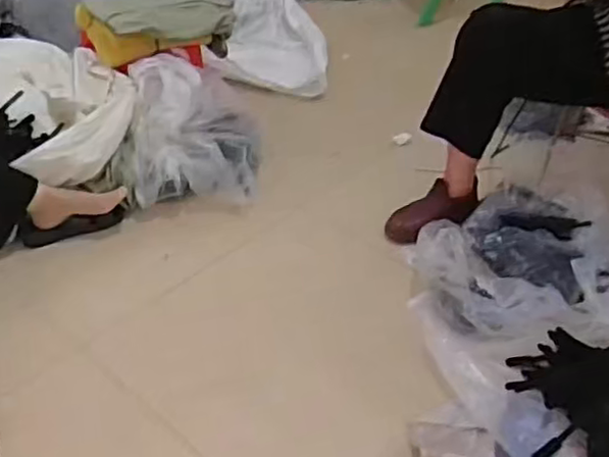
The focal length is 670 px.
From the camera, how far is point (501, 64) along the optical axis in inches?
50.47

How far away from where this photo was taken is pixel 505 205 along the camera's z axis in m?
1.414

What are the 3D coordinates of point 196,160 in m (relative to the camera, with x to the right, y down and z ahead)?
(-0.237, -0.149, 1.471)

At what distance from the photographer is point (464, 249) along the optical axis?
53.41 inches

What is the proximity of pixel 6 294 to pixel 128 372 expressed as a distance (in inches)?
12.52

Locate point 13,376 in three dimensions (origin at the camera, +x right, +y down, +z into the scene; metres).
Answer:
(-0.494, 0.252, 1.124)

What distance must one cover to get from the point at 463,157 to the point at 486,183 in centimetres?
19.8

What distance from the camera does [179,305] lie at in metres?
1.298

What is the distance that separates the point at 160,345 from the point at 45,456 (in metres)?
0.280

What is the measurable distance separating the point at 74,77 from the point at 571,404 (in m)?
1.205

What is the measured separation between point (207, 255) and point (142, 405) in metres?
0.395

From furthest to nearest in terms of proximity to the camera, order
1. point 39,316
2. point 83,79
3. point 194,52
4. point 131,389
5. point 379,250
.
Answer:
point 194,52, point 83,79, point 379,250, point 39,316, point 131,389

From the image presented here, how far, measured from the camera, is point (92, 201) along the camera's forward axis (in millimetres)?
1388

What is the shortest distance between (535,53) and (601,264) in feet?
1.398

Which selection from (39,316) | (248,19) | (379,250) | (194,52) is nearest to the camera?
(39,316)

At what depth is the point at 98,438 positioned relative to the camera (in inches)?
40.24

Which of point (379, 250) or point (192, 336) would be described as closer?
point (192, 336)

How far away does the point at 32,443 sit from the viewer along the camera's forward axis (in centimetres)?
100.8

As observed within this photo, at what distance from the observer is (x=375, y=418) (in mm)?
1086

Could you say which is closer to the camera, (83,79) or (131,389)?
(131,389)

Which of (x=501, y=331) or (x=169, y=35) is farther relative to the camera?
(x=169, y=35)

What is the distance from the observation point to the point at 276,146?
5.730 ft

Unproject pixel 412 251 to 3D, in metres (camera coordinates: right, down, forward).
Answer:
(0.219, 0.047, 1.381)
